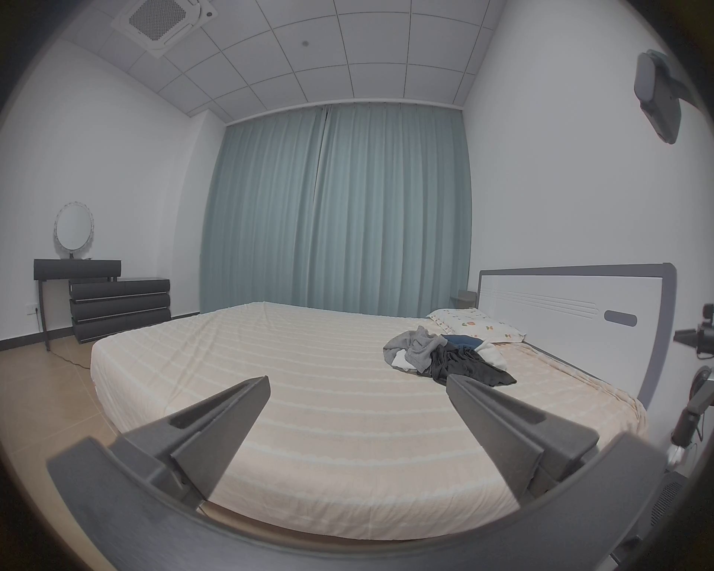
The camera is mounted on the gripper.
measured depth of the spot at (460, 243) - 6.1 ft
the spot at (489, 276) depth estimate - 4.5 ft
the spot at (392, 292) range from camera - 6.4 ft
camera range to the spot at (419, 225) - 6.2 ft
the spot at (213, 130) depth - 6.2 ft
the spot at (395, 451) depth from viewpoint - 1.0 ft
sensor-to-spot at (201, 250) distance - 7.2 ft
